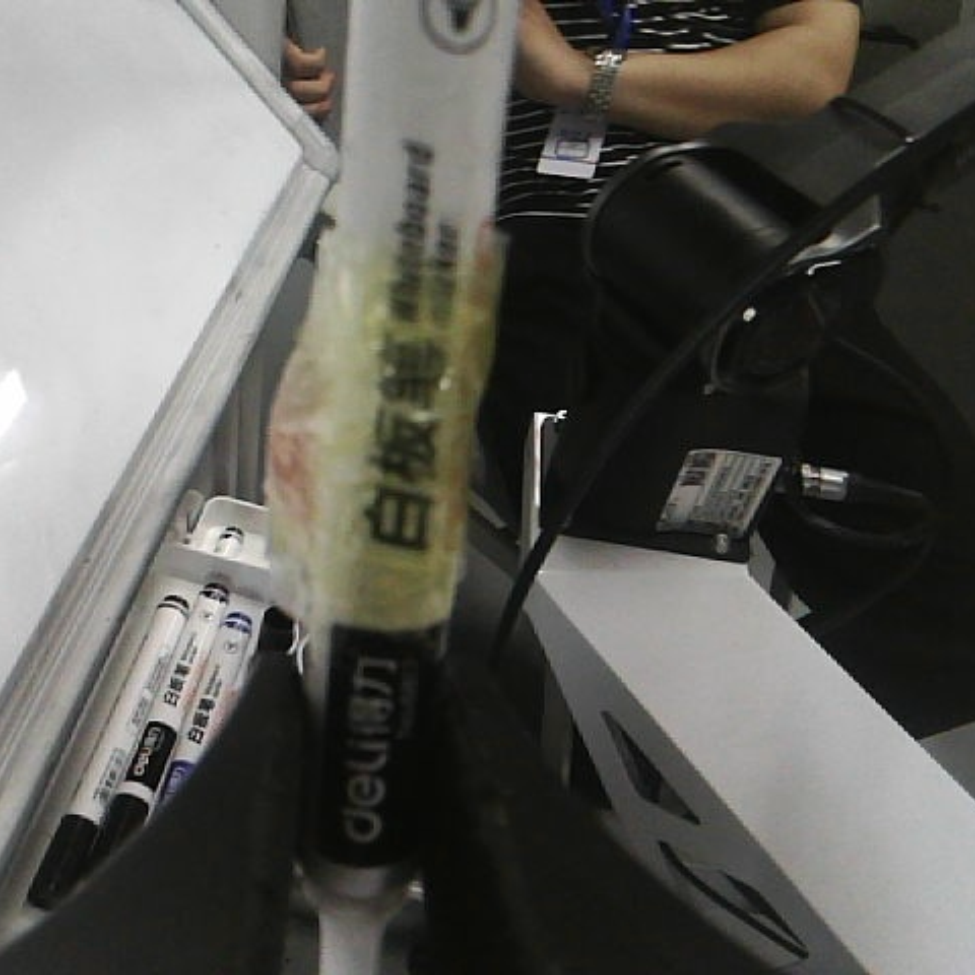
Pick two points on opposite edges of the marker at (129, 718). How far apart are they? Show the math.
Actual size ~ 13.8 cm
Endpoints: (44, 906), (184, 597)
Size in the image = sqrt((184 - 44)**2 + (906 - 597)**2) = 339 px
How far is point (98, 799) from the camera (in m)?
0.381
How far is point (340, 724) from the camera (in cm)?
10.3
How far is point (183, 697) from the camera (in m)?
0.419
